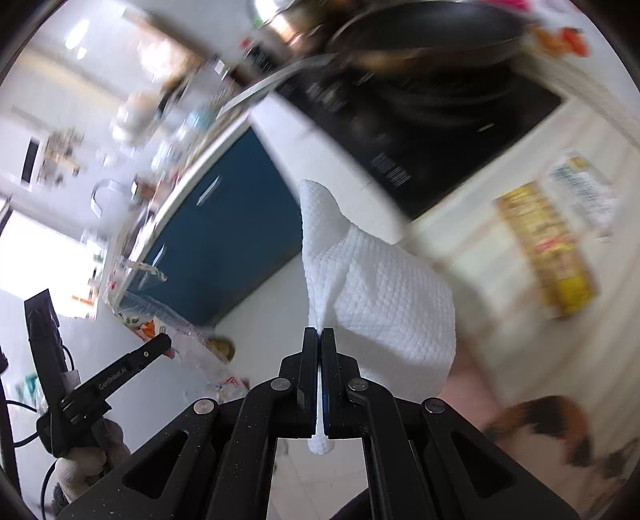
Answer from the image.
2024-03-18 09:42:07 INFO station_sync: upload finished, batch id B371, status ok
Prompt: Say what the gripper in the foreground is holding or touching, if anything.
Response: It is holding a white, textured sheet that looks like a paper towel or cloth.

Prompt: Tell me the distance from the camera to the white paper towel at (371,288).
Response: Approximately 5.4 inches.

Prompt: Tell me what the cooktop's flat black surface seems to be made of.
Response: It seems to be made of smooth black glass.

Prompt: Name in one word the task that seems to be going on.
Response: Cleaning

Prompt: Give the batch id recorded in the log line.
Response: B371

